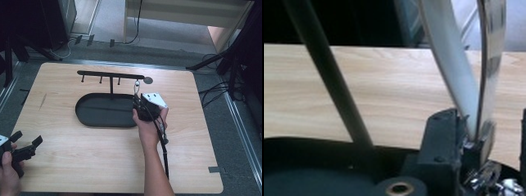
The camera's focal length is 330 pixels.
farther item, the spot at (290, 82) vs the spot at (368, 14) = spot at (368, 14)
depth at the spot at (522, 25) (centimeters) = 168.4
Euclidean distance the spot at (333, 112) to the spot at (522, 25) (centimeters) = 156.3
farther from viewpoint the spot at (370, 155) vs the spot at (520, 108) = spot at (520, 108)
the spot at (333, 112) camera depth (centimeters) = 35.9
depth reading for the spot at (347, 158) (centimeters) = 27.1
